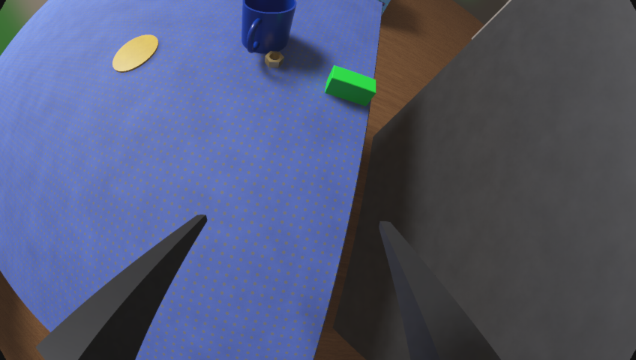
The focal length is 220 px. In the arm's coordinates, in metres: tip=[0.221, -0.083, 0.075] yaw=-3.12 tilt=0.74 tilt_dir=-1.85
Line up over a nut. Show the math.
Nut: at (274, 56)
Going straight down, the gripper lands at: (274, 233)
Error right in the image ≈ -0.030 m
Error up in the image ≈ 0.267 m
Image right, in the arm's axes = (cos(yaw), sin(yaw)) = (cos(-3.12), sin(-3.12)) = (-1.000, -0.022)
Image up, in the arm's axes = (-sin(yaw), cos(yaw)) = (0.022, -1.000)
Move = error right * image right + error up * image up = -0.030 * (-1.000, -0.022) + 0.267 * (0.022, -1.000) = (0.036, -0.266) m
Goal = tip + move = (0.221, -0.083) + (0.036, -0.266) = (0.257, -0.349) m
Length of the move = sqrt(0.036^2 + (-0.266)^2) = 0.268 m
Already lined up (within 0.02 m)? 0.268 >= 0.02, so no
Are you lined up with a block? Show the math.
Block: at (350, 85)
Going straight down, the gripper lands at: (274, 233)
Error right in the image ≈ 0.085 m
Error up in the image ≈ 0.205 m
Image right, in the arm's axes = (cos(yaw), sin(yaw)) = (cos(-3.12), sin(-3.12)) = (-1.000, -0.022)
Image up, in the arm's axes = (-sin(yaw), cos(yaw)) = (0.022, -1.000)
Move = error right * image right + error up * image up = 0.085 * (-1.000, -0.022) + 0.205 * (0.022, -1.000) = (-0.080, -0.207) m
Goal = tip + move = (0.221, -0.083) + (-0.080, -0.207) = (0.141, -0.290) m
Length of the move = sqrt((-0.080)^2 + (-0.207)^2) = 0.222 m
Lined up (within 0.02 m)? 0.222 >= 0.02, so no
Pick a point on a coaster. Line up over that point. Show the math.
Coaster: at (135, 53)
Going straight down, the gripper lands at: (274, 233)
Error right in the image ≈ -0.290 m
Error up in the image ≈ 0.266 m
Image right, in the arm's axes = (cos(yaw), sin(yaw)) = (cos(-3.12), sin(-3.12)) = (-1.000, -0.022)
Image up, in the arm's axes = (-sin(yaw), cos(yaw)) = (0.022, -1.000)
Move = error right * image right + error up * image up = -0.290 * (-1.000, -0.022) + 0.266 * (0.022, -1.000) = (0.296, -0.260) m
Goal = tip + move = (0.221, -0.083) + (0.296, -0.260) = (0.517, -0.343) m
Length of the move = sqrt(0.296^2 + (-0.260)^2) = 0.394 m
Already lined up (within 0.02 m)? 0.394 >= 0.02, so no
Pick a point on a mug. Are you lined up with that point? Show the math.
Mug: at (268, 23)
Going straight down, the gripper lands at: (274, 233)
Error right in the image ≈ -0.046 m
Error up in the image ≈ 0.277 m
Image right, in the arm's axes = (cos(yaw), sin(yaw)) = (cos(-3.12), sin(-3.12)) = (-1.000, -0.022)
Image up, in the arm's axes = (-sin(yaw), cos(yaw)) = (0.022, -1.000)
Move = error right * image right + error up * image up = -0.046 * (-1.000, -0.022) + 0.277 * (0.022, -1.000) = (0.052, -0.276) m
Goal = tip + move = (0.221, -0.083) + (0.052, -0.276) = (0.273, -0.359) m
Length of the move = sqrt(0.052^2 + (-0.276)^2) = 0.281 m
Lined up (within 0.02 m)? 0.281 >= 0.02, so no
